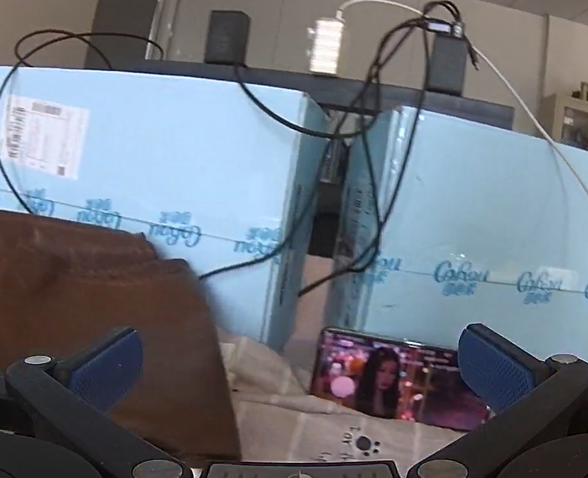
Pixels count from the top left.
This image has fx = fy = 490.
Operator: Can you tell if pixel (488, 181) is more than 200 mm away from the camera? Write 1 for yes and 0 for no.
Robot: 1
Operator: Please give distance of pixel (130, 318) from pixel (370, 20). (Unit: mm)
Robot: 4080 mm.
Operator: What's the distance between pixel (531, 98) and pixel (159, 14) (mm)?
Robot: 3330 mm.
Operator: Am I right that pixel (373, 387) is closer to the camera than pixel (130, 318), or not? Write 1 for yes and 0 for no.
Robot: 0
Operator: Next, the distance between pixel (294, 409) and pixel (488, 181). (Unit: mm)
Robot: 258 mm.
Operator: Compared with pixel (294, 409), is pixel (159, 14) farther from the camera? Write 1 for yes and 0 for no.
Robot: 1
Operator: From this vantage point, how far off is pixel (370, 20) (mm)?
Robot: 3847 mm.
